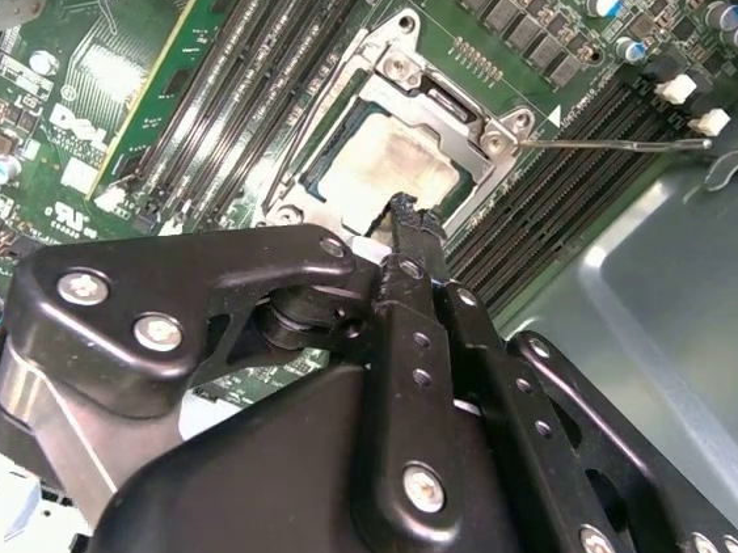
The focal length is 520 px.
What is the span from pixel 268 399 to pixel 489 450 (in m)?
0.037

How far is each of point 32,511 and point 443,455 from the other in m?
0.183

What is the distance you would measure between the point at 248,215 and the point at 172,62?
0.070m

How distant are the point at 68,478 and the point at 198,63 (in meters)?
0.143

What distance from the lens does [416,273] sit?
0.126 meters

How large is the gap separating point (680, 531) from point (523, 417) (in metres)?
0.029

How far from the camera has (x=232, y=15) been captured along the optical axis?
0.167 m

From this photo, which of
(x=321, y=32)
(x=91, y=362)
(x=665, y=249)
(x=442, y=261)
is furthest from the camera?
(x=665, y=249)

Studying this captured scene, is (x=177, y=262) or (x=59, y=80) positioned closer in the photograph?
(x=177, y=262)

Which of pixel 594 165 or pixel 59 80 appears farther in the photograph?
pixel 594 165

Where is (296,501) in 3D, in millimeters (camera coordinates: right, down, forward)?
(-8, 26, 62)

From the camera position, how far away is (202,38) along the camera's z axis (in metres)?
0.159

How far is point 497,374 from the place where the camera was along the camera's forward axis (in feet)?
0.309

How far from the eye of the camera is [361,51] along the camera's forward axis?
0.176m

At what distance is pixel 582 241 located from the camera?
0.222 metres

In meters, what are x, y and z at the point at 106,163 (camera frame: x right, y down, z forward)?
(-0.081, -0.035, 0.159)

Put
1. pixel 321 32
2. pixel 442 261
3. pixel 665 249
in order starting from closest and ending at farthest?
pixel 442 261
pixel 321 32
pixel 665 249

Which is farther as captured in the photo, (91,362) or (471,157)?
(471,157)

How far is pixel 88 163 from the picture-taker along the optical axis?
0.635 ft

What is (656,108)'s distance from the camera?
188 mm

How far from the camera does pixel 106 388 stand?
2.58 inches

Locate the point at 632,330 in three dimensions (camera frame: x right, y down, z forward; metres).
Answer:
(0.096, 0.020, 0.189)
